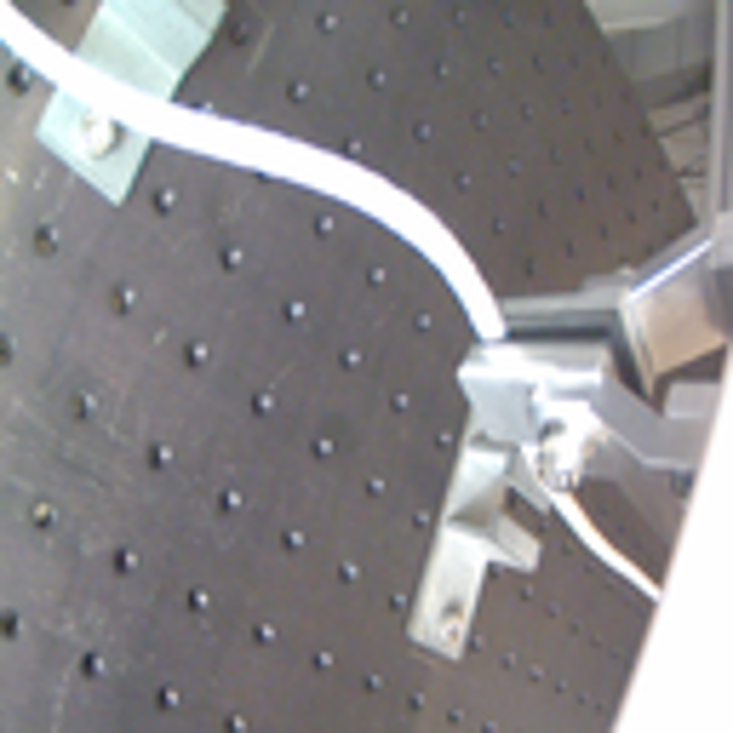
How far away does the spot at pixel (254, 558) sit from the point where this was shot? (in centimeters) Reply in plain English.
The spot at pixel (254, 558) is at a depth of 18.2 centimeters.

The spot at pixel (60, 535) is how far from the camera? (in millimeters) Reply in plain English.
The range from the camera to the spot at pixel (60, 535) is 147 millimeters.

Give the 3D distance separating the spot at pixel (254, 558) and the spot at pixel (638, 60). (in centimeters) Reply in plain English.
From the spot at pixel (254, 558) to the spot at pixel (638, 60) it is 85.6 centimeters.

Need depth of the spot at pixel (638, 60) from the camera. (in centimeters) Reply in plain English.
In this image, the depth of the spot at pixel (638, 60) is roughly 79.8 centimeters.

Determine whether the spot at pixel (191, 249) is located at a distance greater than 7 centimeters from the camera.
yes

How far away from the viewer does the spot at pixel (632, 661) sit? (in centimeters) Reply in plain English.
The estimated depth of the spot at pixel (632, 661) from the camera is 32.9 centimeters.

